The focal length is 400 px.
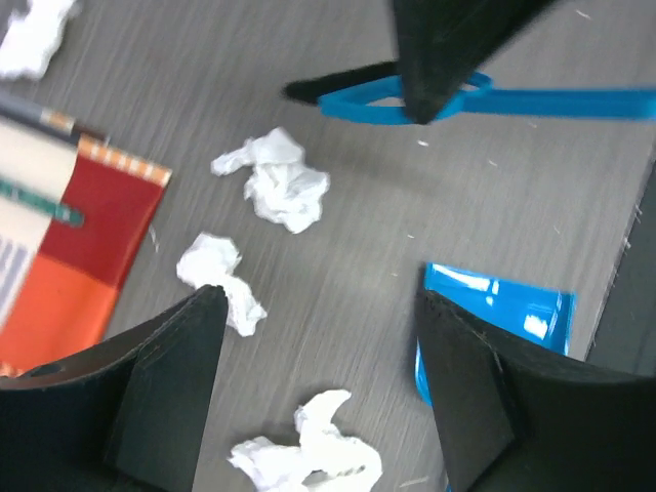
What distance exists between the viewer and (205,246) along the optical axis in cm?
31.4

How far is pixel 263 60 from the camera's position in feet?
1.129

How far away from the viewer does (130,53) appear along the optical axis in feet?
1.128

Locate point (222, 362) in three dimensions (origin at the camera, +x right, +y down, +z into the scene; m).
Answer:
(-0.086, 0.093, 0.327)

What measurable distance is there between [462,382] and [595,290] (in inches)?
11.85

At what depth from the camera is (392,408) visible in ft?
1.069

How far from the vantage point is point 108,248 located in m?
0.327

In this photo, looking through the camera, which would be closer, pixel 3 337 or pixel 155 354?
pixel 155 354

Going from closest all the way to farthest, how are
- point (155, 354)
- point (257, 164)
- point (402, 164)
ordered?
1. point (155, 354)
2. point (257, 164)
3. point (402, 164)

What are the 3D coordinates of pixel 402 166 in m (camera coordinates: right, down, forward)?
(0.062, -0.069, 0.339)

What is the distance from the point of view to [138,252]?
0.333m

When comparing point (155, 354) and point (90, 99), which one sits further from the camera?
point (90, 99)

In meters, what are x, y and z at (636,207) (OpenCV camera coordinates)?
(0.261, -0.035, 0.338)

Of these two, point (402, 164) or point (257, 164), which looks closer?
point (257, 164)

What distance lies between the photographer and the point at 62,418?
5.5cm

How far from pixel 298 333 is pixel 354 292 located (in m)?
0.056

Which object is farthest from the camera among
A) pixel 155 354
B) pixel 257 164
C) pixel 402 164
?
pixel 402 164

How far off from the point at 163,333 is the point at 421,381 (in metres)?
0.265

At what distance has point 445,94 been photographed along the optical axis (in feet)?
0.527

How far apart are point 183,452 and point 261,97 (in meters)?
0.301

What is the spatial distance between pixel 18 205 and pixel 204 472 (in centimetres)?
26.7

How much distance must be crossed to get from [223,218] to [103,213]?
0.326 feet

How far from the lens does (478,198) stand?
13.29 inches
